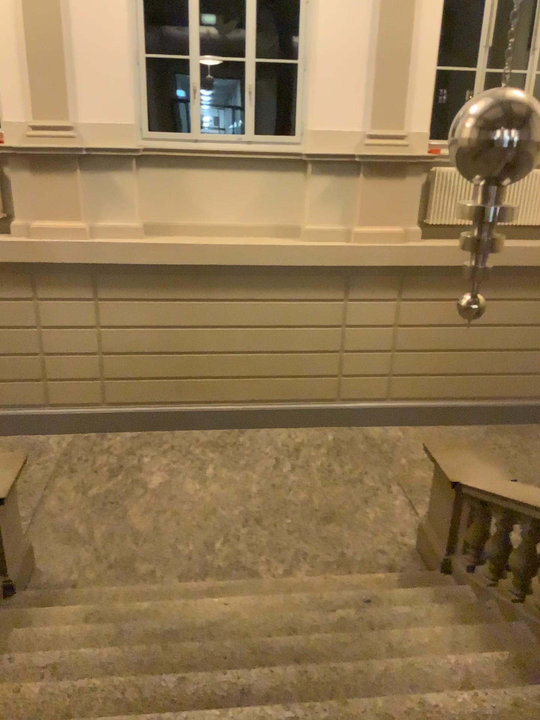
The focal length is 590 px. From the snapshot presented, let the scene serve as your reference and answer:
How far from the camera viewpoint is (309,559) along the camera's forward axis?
469 cm

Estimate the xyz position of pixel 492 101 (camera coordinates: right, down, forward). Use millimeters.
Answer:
(1335, -1499, 3555)

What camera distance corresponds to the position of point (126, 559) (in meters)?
4.70

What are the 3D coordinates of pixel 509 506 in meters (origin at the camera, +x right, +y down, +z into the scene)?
(1.50, 0.96, 3.71)

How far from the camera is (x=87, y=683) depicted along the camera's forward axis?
2.83m

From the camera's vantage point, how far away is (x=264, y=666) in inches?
116

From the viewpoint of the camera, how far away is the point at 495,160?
11.9 ft

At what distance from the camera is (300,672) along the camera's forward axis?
9.47 ft

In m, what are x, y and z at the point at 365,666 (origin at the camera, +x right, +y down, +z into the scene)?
(0.47, 1.54, 2.90)

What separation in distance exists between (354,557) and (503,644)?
5.49 feet

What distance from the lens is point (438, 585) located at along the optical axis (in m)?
4.12

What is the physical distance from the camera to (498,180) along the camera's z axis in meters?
3.80

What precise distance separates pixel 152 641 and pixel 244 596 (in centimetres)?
82

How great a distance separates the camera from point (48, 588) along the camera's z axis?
4129 millimetres
